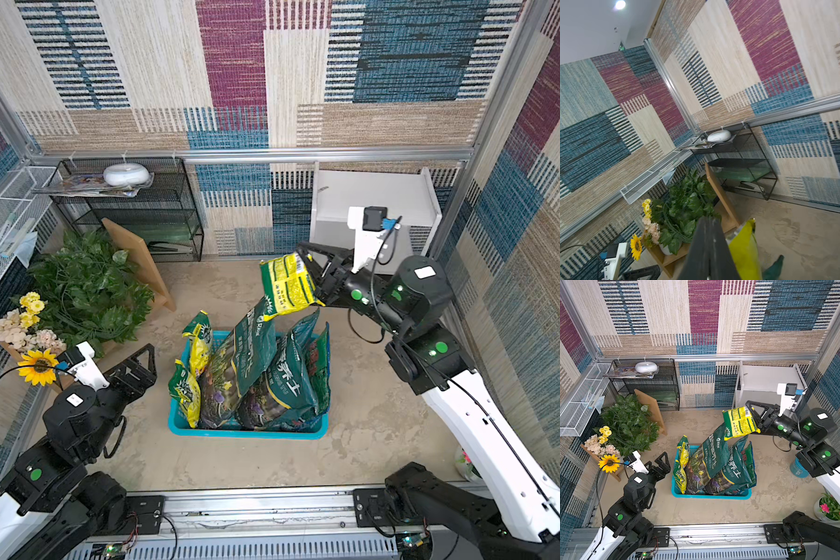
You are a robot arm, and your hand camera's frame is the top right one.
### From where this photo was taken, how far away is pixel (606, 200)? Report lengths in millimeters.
Roughly 697 millimeters from the viewpoint.

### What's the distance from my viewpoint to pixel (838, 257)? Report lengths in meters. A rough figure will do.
That's 0.44 meters.

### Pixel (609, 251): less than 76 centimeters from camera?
yes

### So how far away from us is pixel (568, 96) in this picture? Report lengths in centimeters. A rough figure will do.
It's roughly 67 centimeters from the lens.

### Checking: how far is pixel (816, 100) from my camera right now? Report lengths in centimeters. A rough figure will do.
Its depth is about 45 centimeters.

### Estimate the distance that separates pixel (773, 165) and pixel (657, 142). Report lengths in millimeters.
Approximately 591 millimeters.

